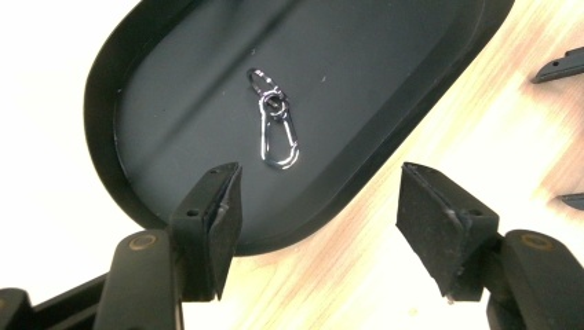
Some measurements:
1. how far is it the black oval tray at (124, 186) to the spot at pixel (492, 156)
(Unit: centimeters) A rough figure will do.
24 centimeters
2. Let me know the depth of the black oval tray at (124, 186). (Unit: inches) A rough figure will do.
7 inches
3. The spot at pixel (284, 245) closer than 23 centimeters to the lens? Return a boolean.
true
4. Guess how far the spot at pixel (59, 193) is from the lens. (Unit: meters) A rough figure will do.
0.17 meters
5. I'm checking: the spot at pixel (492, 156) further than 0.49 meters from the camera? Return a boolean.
false
